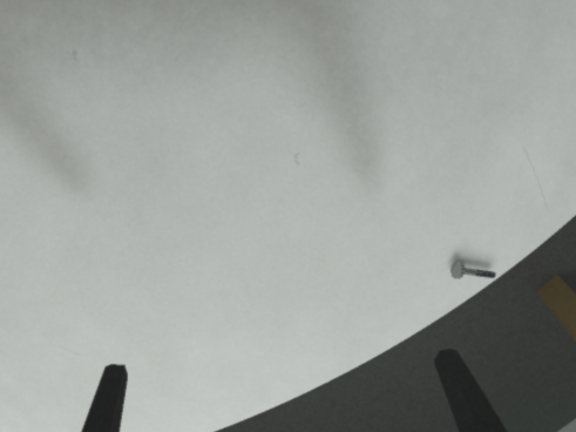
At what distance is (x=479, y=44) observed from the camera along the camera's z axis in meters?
0.113

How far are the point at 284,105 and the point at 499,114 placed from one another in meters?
0.079

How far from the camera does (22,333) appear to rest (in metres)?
0.142

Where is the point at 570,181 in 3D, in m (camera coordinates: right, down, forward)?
(0.129, -0.014, 0.149)

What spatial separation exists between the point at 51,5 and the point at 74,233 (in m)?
0.076

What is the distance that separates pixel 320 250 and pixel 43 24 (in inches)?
4.60

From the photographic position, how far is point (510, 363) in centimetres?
190.1

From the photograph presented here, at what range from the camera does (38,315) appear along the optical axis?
0.452ft

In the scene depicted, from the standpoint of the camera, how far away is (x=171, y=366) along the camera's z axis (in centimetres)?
16.2

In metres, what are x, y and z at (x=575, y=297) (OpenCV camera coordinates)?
(1.303, 0.367, 1.447)

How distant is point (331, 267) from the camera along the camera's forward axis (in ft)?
0.480

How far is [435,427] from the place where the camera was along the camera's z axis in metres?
2.119

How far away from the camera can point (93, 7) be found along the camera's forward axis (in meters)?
0.089

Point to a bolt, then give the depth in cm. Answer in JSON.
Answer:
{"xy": [460, 270], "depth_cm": 15.1}
